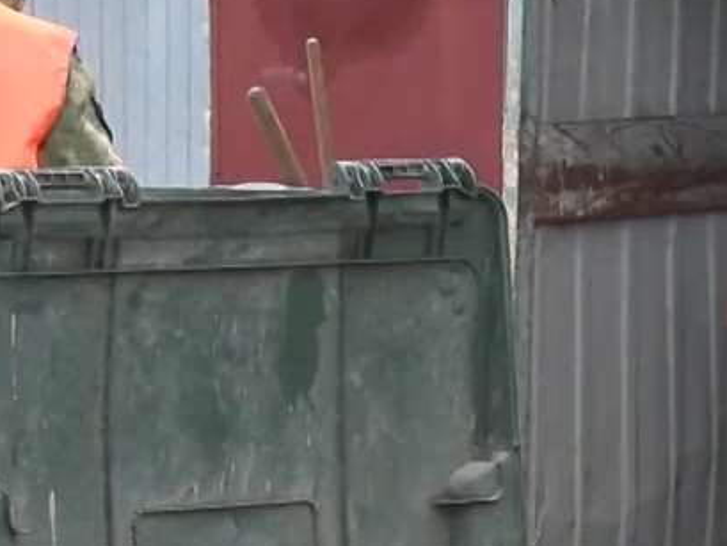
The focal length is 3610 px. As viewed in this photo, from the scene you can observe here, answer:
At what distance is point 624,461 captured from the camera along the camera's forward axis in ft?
24.6

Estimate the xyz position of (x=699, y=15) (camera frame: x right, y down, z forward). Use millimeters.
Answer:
(706, -542, 7667)

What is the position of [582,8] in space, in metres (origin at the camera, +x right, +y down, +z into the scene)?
(0.44, -0.53, 7.33)

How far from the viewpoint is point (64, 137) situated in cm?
693

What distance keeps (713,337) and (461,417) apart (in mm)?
1583

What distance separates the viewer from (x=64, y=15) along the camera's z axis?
35.9 ft

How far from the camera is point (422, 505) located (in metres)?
6.19

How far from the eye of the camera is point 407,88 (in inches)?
371

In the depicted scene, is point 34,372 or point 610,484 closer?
point 34,372

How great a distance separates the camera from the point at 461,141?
9.44 meters

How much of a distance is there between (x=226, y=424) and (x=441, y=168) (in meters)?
0.60

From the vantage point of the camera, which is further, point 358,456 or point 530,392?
point 530,392

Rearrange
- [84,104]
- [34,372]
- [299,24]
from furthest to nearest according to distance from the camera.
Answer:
[299,24] > [84,104] > [34,372]

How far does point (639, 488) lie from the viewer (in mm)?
7532

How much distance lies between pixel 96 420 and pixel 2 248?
0.34 metres

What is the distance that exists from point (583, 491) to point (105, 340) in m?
1.74

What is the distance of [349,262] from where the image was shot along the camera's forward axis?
6119 millimetres

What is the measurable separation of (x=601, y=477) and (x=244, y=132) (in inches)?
97.7

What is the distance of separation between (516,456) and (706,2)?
1.75 m

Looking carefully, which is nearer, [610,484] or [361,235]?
[361,235]

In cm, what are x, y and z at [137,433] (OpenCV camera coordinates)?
(-37, 26, 596)

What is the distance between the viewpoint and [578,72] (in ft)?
24.1

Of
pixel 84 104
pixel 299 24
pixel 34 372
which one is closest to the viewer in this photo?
pixel 34 372
